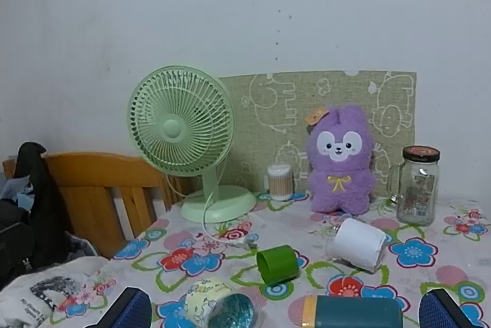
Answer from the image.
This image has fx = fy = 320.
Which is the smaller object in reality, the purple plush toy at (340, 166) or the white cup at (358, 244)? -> white cup
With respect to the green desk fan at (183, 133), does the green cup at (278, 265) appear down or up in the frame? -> down
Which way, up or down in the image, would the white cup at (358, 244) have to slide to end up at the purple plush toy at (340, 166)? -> up
